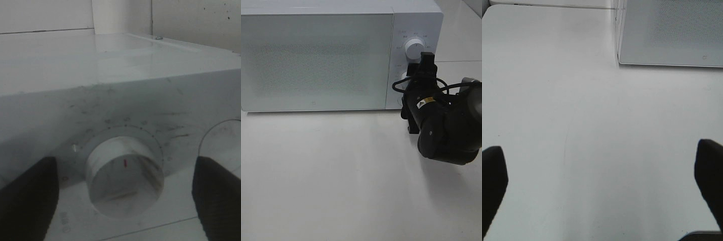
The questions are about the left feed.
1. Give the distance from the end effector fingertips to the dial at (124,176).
0.5 centimetres
